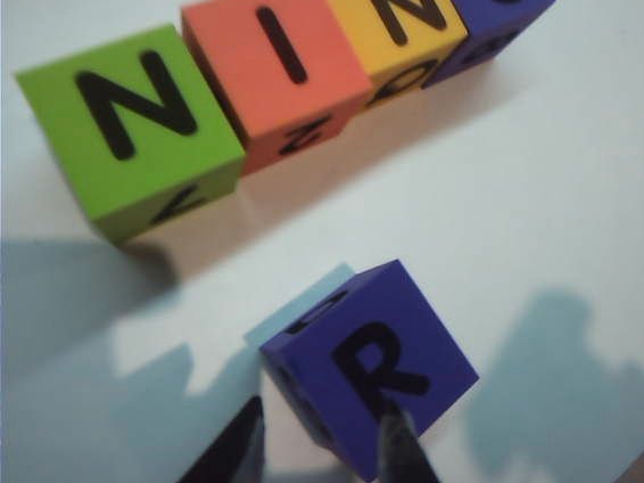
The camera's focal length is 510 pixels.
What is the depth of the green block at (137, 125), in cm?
15.3
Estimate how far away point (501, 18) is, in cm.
22.0
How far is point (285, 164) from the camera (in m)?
0.227
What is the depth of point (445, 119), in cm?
25.9
